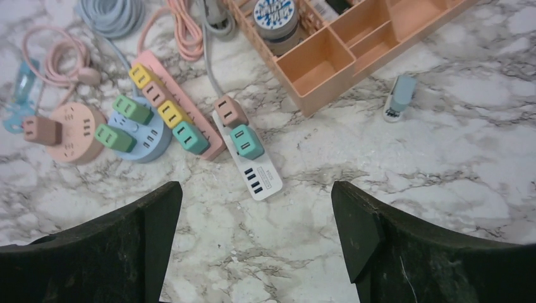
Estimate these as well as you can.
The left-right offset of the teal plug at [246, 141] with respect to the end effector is two centimetres left.
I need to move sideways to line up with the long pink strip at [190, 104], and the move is twelve centimetres left.
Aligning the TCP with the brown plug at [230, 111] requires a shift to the left.
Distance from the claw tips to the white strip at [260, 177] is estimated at twenty-five centimetres.
